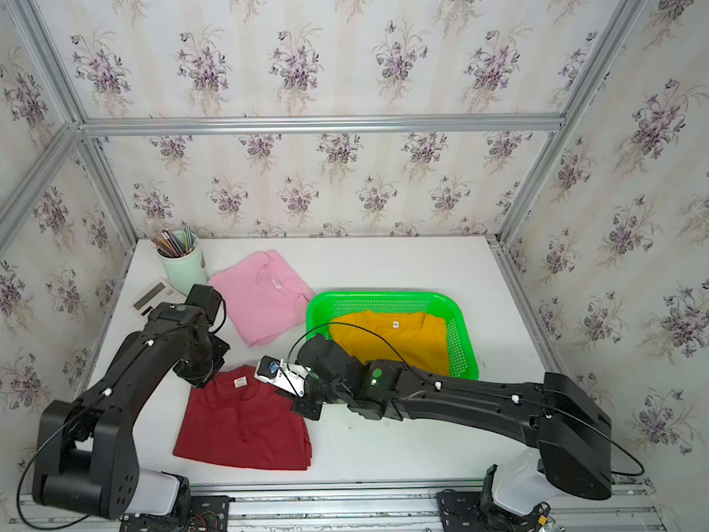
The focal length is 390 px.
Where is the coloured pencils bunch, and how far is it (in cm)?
(168, 245), 102.5 cm
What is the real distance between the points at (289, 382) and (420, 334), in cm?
45.5
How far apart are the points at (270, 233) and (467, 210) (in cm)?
62.0
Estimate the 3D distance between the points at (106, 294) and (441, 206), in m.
1.03
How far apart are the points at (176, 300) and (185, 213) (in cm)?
29.9
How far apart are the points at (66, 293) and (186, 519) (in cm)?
59.1
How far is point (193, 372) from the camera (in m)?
0.75
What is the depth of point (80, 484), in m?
0.43
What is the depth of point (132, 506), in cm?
52.0
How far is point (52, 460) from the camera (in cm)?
42.2
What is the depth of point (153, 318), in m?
0.60
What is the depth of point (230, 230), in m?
1.25
